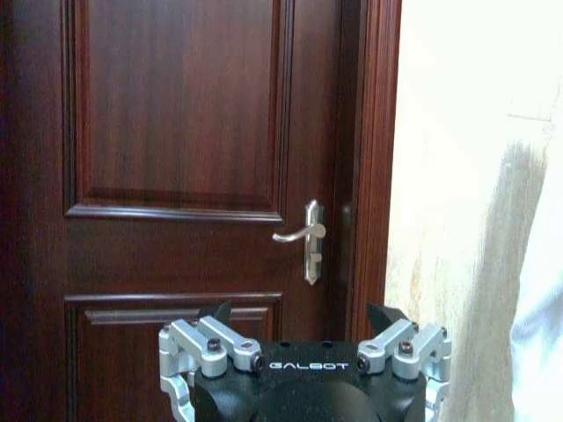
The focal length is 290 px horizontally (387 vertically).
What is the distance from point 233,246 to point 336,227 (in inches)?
8.83

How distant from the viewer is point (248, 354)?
0.400ft

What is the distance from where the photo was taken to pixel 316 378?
11.7 cm

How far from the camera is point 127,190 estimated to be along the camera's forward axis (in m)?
0.558

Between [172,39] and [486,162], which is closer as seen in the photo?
[172,39]

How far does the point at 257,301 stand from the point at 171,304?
0.580 ft

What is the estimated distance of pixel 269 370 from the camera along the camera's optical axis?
0.123 meters

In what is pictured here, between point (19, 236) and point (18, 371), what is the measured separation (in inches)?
7.61

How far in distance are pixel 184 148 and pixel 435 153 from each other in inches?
20.29

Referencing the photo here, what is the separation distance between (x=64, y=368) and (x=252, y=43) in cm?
61.5

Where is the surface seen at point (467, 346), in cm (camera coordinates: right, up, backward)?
(40.2, -22.3, -63.3)

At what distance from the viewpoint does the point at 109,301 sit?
563 mm

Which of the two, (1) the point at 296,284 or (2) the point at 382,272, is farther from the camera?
(1) the point at 296,284

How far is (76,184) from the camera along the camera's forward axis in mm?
538

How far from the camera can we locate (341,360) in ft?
0.416

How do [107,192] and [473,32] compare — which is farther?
[473,32]

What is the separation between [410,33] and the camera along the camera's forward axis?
1.869 feet

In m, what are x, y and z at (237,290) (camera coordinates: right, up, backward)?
(-0.105, -0.124, -0.613)

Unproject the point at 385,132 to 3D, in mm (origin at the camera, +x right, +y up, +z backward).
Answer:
(188, 116, -544)

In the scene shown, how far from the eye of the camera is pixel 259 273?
0.621 m

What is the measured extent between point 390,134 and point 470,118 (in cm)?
20.5
